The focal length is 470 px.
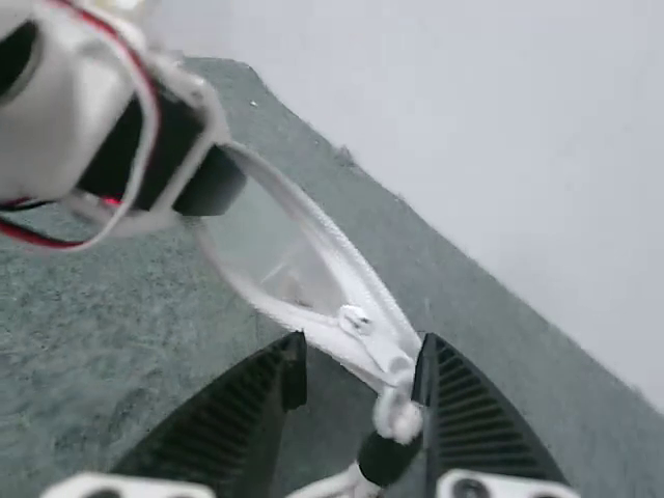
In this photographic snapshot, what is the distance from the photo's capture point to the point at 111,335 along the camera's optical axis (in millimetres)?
291

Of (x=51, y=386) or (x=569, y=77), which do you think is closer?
(x=51, y=386)

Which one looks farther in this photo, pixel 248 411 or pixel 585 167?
pixel 585 167

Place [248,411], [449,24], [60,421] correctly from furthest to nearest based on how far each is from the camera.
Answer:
[449,24] > [60,421] > [248,411]

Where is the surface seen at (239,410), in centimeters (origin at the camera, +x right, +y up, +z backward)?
(-2.1, -3.3, -9.5)

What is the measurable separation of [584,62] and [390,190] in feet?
0.87

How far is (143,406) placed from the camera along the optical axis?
0.876ft

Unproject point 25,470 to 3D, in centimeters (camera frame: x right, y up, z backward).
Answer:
(-15.6, -10.9, -22.9)

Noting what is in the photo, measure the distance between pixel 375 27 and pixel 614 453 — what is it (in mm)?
509

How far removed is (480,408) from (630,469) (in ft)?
1.51

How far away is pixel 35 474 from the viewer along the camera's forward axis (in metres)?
0.23

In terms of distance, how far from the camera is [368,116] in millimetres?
585

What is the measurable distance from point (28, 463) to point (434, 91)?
473mm

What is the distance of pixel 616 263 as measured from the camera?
1.537ft

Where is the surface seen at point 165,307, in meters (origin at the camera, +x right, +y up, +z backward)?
(-0.118, -0.039, -0.315)

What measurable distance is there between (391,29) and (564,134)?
21.8cm

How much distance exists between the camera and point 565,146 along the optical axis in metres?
0.45

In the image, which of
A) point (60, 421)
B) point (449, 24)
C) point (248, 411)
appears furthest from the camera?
point (449, 24)

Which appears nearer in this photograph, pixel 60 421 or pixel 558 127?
pixel 60 421

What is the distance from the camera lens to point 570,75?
16.68 inches

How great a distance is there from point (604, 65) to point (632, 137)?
0.07m

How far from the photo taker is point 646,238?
0.44 metres

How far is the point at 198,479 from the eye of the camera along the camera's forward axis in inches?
3.12
